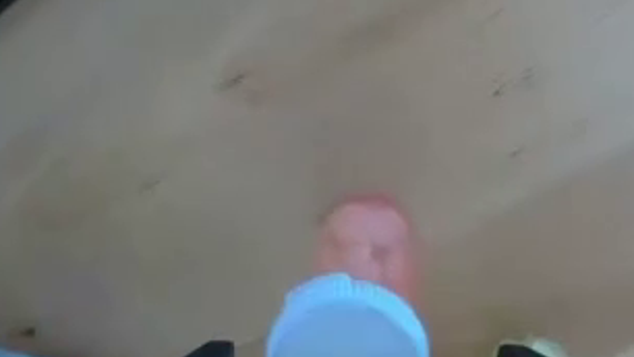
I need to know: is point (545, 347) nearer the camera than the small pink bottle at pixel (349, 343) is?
no
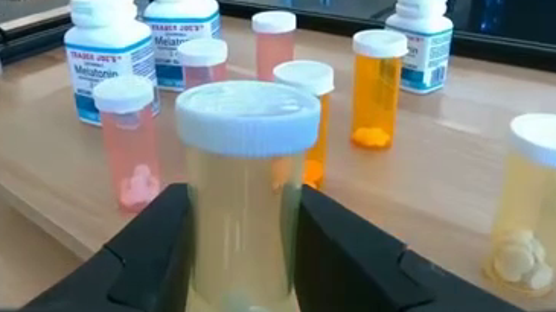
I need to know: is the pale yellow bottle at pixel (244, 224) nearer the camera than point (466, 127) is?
yes
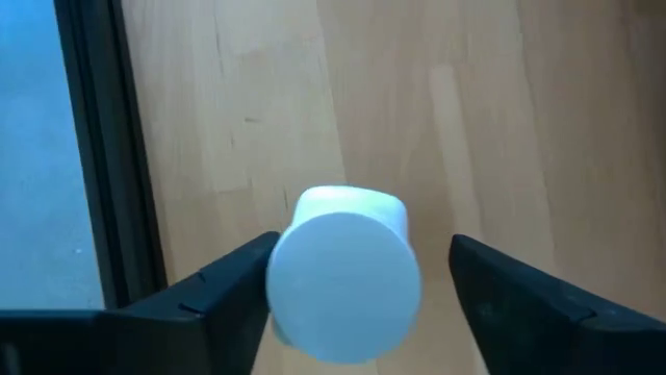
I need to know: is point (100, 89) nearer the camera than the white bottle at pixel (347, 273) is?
no
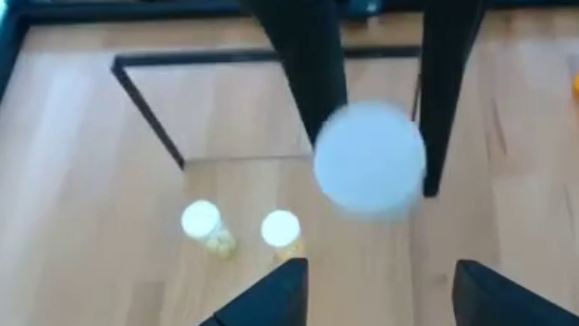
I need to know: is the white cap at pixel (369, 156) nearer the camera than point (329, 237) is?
yes
